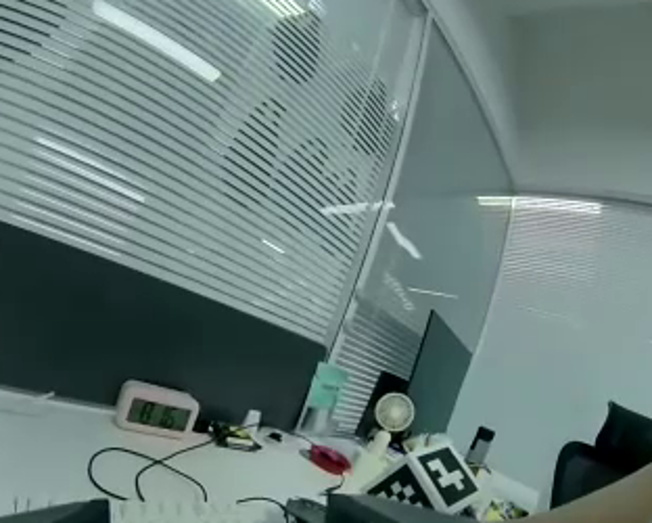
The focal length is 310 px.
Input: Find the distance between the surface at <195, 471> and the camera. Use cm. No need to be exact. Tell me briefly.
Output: About 36 centimetres from the camera.
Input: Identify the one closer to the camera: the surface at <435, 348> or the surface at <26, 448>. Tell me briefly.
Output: Should be the surface at <26, 448>.
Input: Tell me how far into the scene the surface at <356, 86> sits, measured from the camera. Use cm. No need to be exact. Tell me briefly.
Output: 94 centimetres from the camera.
